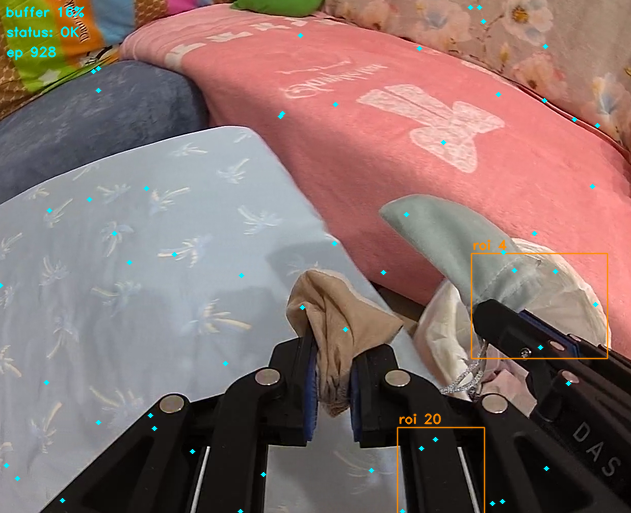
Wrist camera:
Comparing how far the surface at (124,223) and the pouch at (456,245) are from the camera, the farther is the surface at (124,223).
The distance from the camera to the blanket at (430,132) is 418mm.
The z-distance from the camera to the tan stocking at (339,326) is 101mm.
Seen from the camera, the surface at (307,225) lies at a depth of 342mm.
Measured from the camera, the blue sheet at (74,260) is 273mm away.
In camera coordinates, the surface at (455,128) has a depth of 448mm.
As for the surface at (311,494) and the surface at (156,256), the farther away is the surface at (156,256).
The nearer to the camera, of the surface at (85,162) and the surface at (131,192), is the surface at (131,192).
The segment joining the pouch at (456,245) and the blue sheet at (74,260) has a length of 363mm.
